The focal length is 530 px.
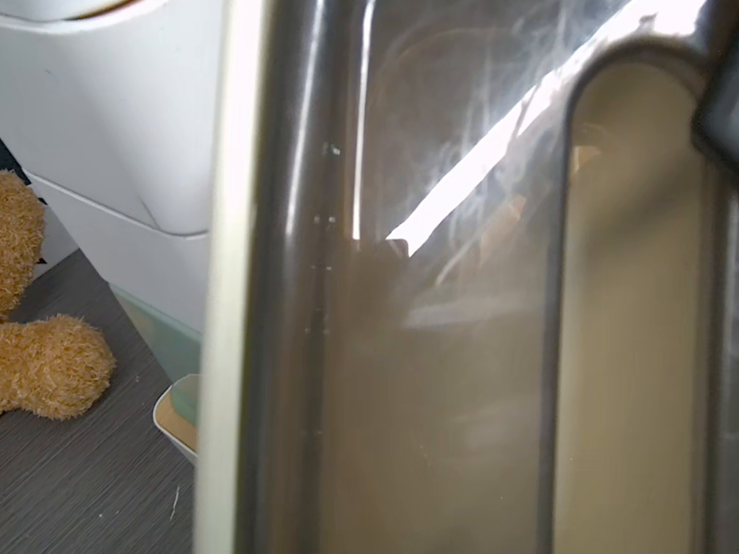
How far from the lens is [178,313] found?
21.3cm

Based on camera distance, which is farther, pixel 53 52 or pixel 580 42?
pixel 53 52

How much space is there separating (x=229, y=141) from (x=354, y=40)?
26 mm

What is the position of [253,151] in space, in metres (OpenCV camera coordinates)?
(-0.015, -0.015, 0.068)

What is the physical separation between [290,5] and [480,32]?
0.098 ft

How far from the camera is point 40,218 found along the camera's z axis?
44.1 centimetres

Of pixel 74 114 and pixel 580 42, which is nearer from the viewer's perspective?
pixel 580 42

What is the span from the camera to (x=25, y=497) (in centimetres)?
40.2

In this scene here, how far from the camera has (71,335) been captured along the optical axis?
39.0 centimetres

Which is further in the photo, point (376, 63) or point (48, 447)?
point (48, 447)

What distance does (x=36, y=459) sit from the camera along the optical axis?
1.394 feet

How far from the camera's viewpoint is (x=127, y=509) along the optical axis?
38.3cm

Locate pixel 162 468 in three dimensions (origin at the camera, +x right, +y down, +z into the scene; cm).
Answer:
(-15.8, 13.8, 40.1)

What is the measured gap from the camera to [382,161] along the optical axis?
0.08 meters

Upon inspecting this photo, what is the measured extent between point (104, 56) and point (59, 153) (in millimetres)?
60

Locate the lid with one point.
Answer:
(450, 379)

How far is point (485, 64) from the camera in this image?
3.31 inches
